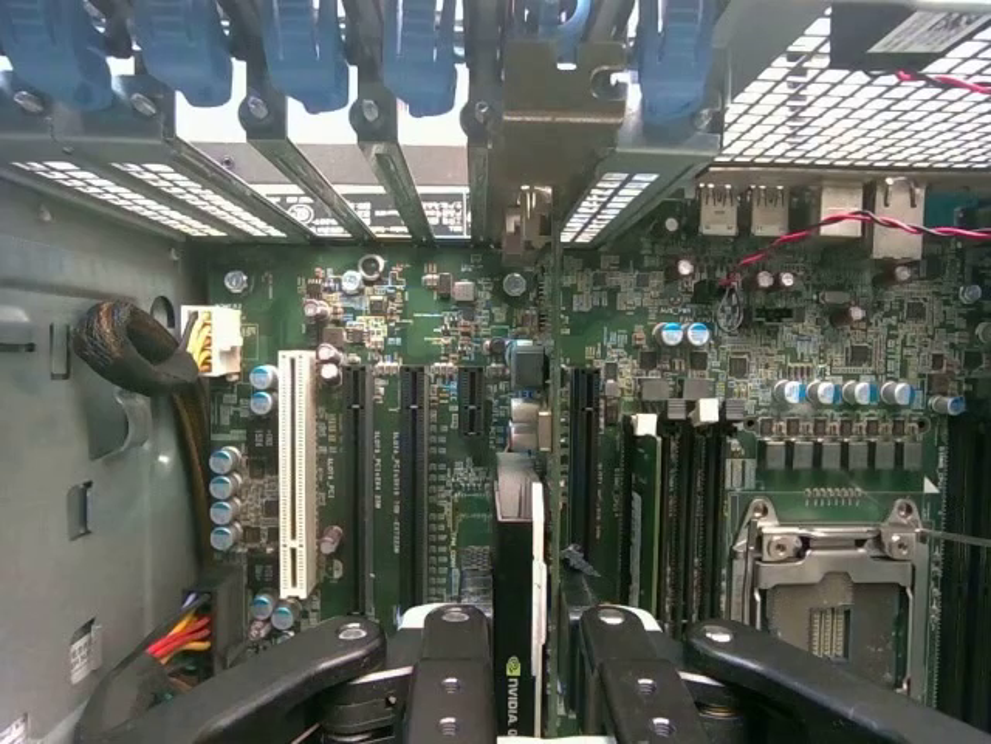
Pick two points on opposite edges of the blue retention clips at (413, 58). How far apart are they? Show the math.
Actual size ≈ 1.2 cm
Endpoints: (384, 58), (456, 58)
Apparent size = 456 - 384 = 72 px
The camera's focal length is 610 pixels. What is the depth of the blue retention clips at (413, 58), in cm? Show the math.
Depth = focal length × actual size / apparent size = 610 × 1.2 / 72 = 10.2 cm
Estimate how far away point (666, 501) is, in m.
0.22
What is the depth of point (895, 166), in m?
0.19
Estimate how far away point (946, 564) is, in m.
0.23
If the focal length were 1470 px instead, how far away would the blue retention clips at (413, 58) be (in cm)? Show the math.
Depth = focal length × actual size / apparent size = 1470 × 1.2 / 72 = 24.5 cm
